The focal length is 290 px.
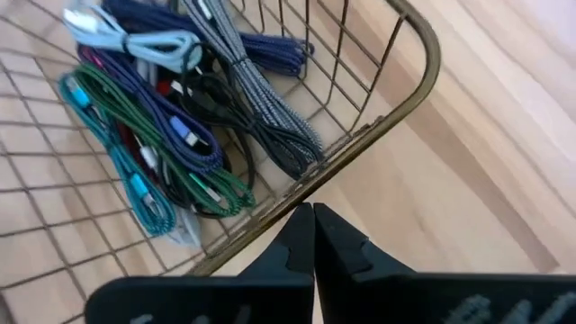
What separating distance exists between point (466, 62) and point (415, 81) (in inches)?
1.52

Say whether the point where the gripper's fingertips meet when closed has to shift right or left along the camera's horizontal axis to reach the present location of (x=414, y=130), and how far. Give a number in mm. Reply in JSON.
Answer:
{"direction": "right", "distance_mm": 87}

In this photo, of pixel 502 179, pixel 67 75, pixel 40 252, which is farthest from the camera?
pixel 40 252

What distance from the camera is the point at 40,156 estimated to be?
0.298 m

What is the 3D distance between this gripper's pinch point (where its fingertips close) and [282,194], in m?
0.131

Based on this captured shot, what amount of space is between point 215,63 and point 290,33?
0.072 metres

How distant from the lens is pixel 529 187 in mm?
203

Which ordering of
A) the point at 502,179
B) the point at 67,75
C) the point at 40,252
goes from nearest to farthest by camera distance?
the point at 502,179 → the point at 67,75 → the point at 40,252

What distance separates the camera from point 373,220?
0.733 feet

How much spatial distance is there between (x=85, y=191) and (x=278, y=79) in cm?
21.4

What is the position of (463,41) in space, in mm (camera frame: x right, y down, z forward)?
(134, -92, 220)

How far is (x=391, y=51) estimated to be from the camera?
23.0cm

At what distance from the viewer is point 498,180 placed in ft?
0.681

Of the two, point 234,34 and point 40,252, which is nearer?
point 234,34

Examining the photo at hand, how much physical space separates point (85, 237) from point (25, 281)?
0.268 ft

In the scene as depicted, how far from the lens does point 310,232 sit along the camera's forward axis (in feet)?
0.262

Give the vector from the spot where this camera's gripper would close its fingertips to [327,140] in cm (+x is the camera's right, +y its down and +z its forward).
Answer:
(2.3, -3.7, 12.8)

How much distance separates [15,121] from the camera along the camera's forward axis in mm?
309

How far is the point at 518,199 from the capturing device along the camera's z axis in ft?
0.669

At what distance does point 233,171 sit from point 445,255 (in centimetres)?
17.5

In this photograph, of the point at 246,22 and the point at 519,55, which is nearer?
the point at 519,55

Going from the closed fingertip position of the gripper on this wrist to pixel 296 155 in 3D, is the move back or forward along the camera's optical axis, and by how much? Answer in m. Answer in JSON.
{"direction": "forward", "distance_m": 0.104}

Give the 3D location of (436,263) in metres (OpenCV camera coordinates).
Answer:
(0.110, 0.072, 0.212)

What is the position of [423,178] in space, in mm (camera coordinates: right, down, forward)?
(103, 11, 218)

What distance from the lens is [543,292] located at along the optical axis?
0.119 ft

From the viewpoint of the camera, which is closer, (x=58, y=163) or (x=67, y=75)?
(x=67, y=75)

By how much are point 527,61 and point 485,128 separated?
0.056 metres
